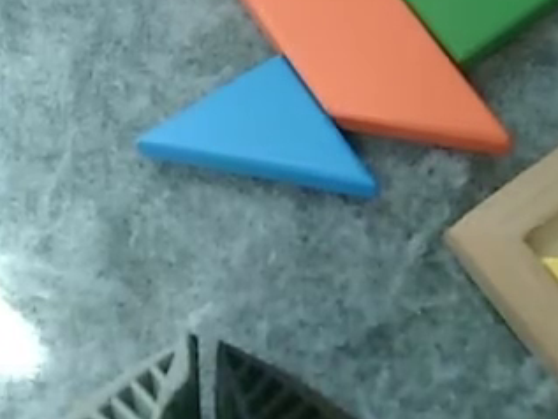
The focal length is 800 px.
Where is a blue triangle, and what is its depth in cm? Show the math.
Pixel: (259, 132)
Edge pixels: (255, 176), (277, 57)
Size in pixels = √((277 - 255)² + (176 - 57)²) = 121 px
Physical size ≈ 2.2 cm
Depth = focal length · physical size / size in pixels = 800 · 2.2 / 121 = 14.5 cm
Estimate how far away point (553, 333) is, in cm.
13.3
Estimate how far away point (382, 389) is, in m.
0.137
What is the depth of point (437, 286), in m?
0.140
